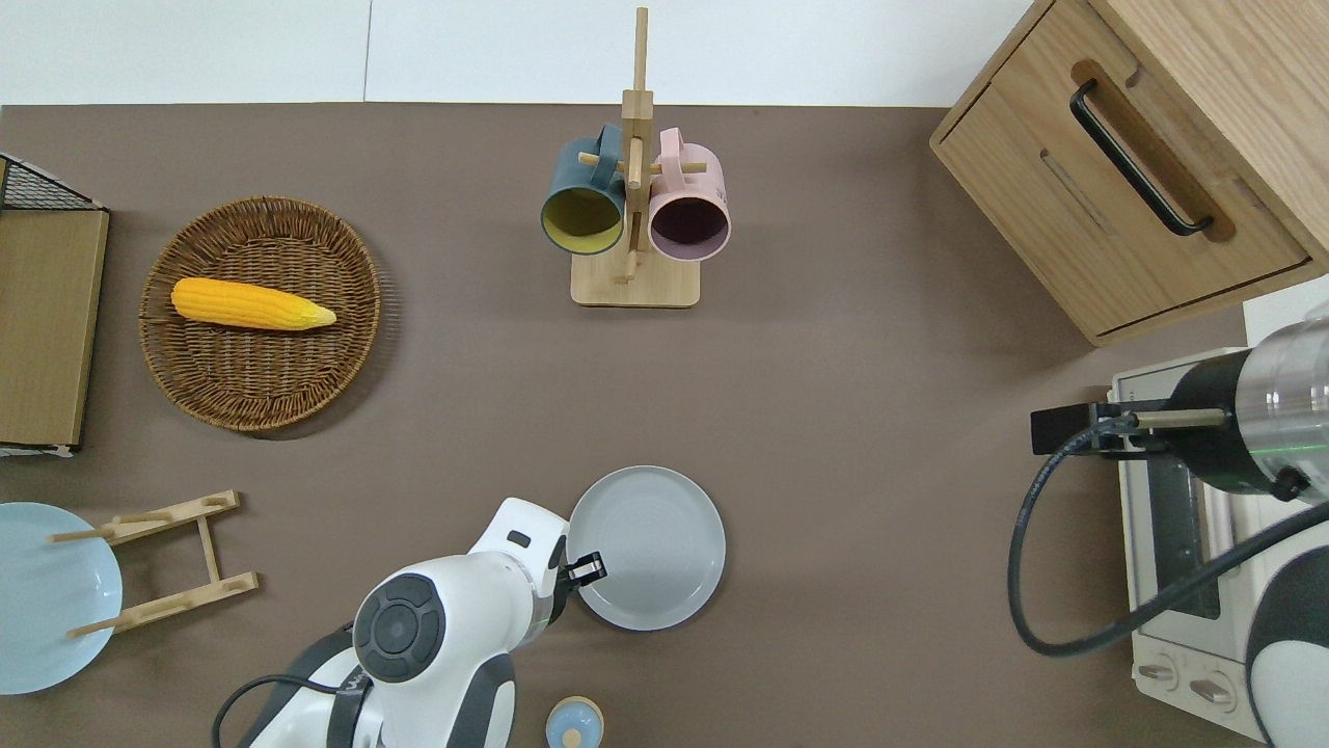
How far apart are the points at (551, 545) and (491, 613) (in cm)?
10.1
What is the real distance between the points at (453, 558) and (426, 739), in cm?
12.4
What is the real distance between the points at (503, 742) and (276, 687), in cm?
17.4
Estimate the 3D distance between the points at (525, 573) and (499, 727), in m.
0.12
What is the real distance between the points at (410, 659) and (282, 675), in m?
0.14
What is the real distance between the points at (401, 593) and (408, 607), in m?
0.01
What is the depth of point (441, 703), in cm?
50.0
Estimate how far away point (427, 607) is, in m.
0.49
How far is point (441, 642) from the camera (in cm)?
48.4
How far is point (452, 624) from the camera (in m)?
0.49
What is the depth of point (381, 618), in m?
0.49
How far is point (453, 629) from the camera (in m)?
0.49
